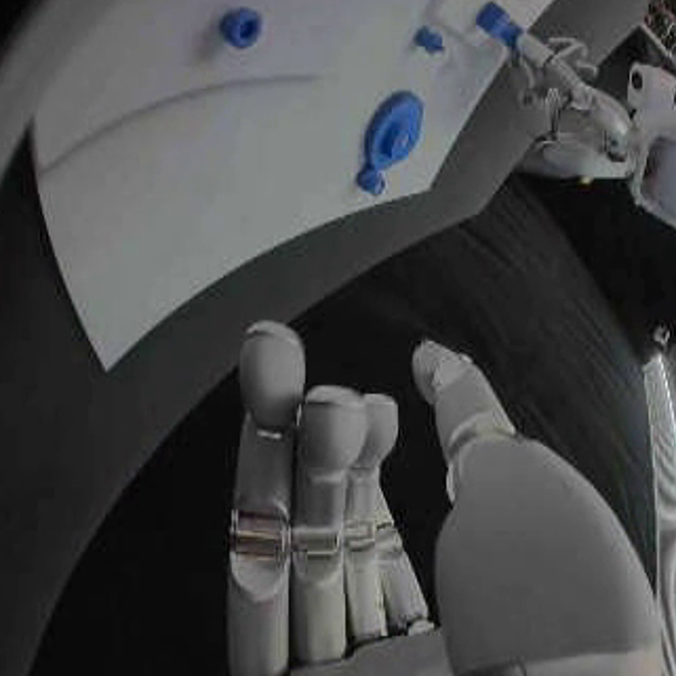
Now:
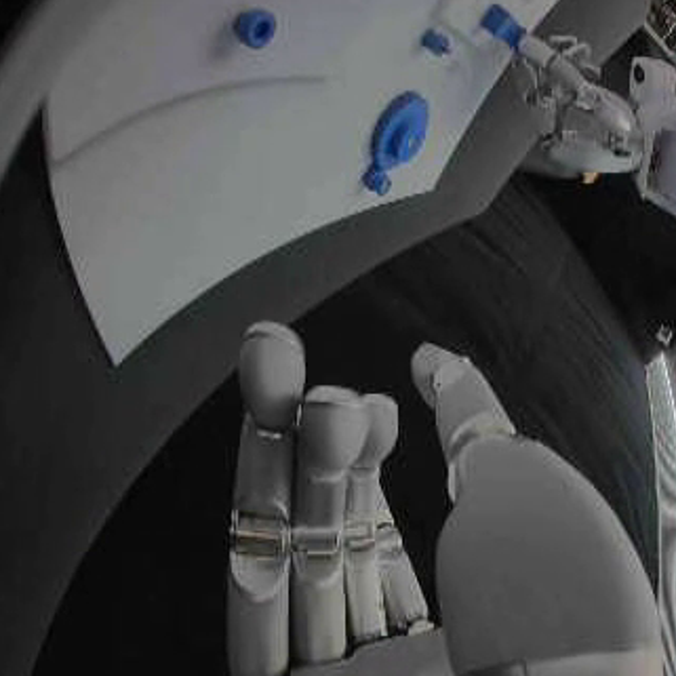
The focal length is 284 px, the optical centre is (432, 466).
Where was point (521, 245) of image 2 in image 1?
[519, 246]
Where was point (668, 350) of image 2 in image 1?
[666, 351]
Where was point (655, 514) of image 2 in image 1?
[653, 518]
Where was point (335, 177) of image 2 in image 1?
[330, 178]
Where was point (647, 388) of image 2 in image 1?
[645, 389]
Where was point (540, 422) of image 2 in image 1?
[538, 423]
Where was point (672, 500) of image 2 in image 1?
[670, 503]
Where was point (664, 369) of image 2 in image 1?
[662, 371]
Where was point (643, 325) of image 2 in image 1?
[641, 326]
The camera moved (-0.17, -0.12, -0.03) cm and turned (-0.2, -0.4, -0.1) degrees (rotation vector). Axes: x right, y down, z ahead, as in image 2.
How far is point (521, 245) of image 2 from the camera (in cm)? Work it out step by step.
Match in image 1: (519, 246)
Lens distortion: too large to triangulate
Depth: about 147.1 cm
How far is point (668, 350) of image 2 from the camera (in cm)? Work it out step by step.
Match in image 1: (666, 351)
Lens distortion: too large to triangulate
Depth: about 224.3 cm
